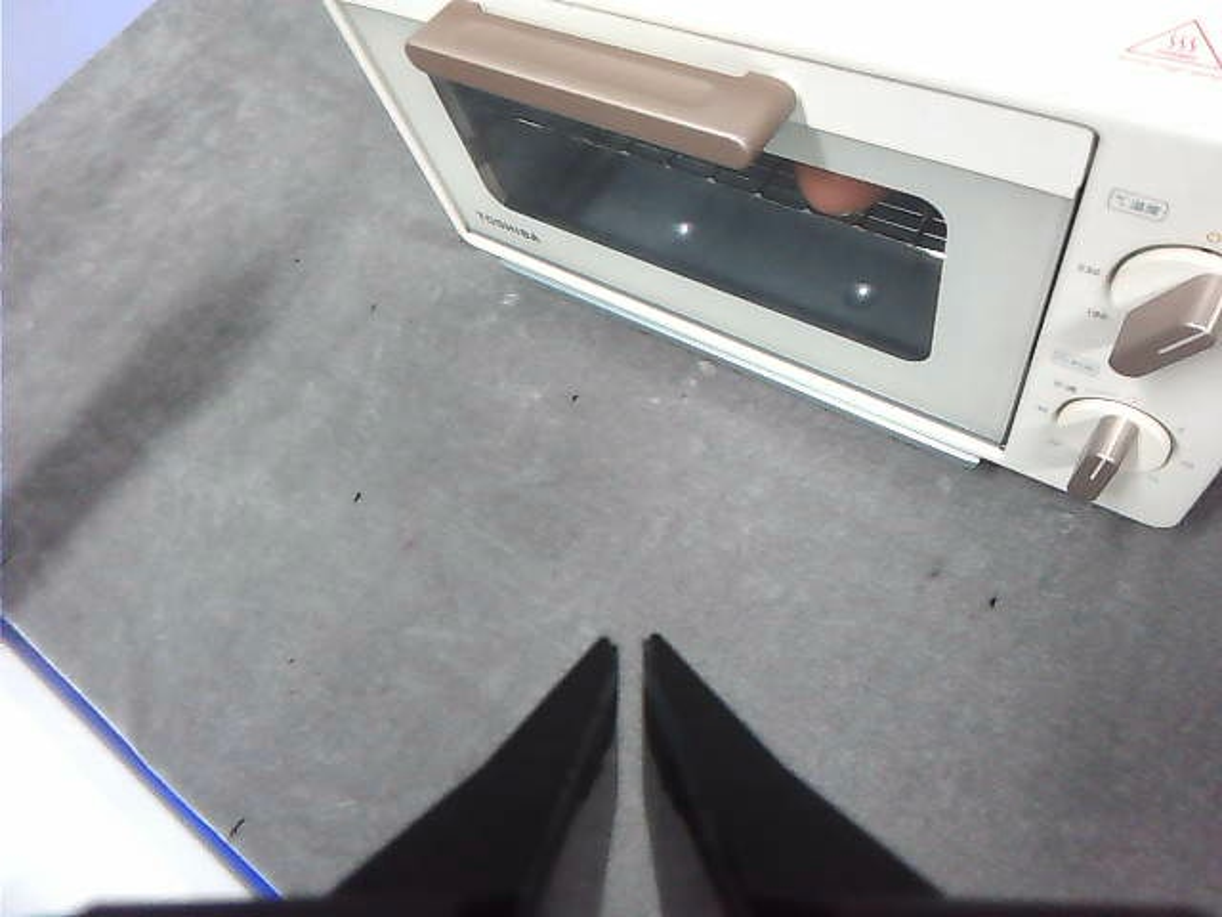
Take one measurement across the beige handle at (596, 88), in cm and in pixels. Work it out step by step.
Physical span ~ 2.5 cm
Edge pixels: (588, 122), (608, 45)
Span in the image = sqrt((608 - 588)**2 + (122 - 45)**2) = 80 px
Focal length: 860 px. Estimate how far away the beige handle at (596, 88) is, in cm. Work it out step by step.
Depth = focal length * physical span / span in the image = 860 * 2.5 / 80 = 26.9 cm
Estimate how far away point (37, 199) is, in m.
0.634
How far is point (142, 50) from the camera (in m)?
0.700
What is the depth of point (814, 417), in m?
0.408
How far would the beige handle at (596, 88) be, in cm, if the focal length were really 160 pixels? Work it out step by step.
Depth = focal length * physical span / span in the image = 160 * 2.5 / 80 = 5.0 cm
